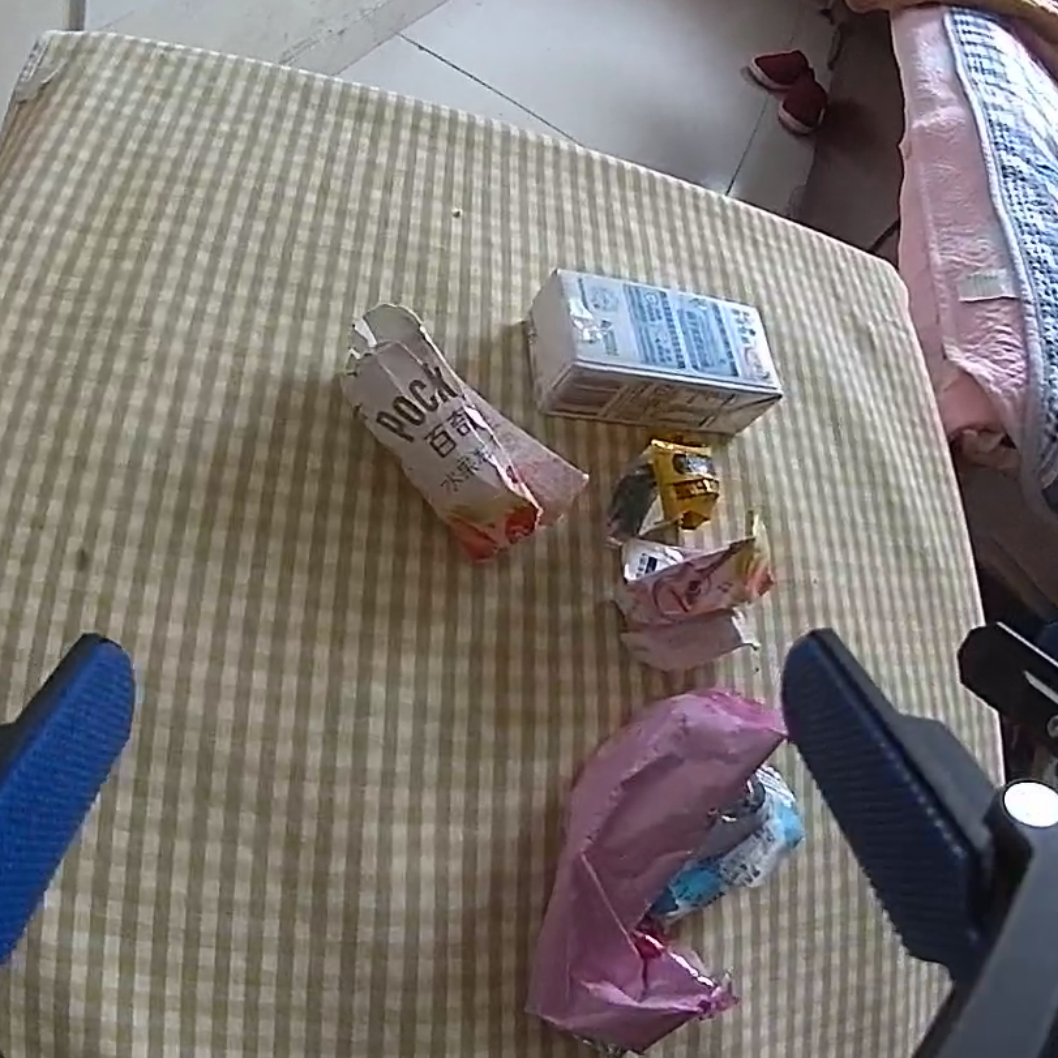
1. Do you think the small carton at (621,351) is narrow enough for the gripper fingers if they open to 1.4 inches? Answer yes or no.
no
2. To place the pink wrapper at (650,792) at the small carton at (621,351), would a person move it down or up in the picture?
up
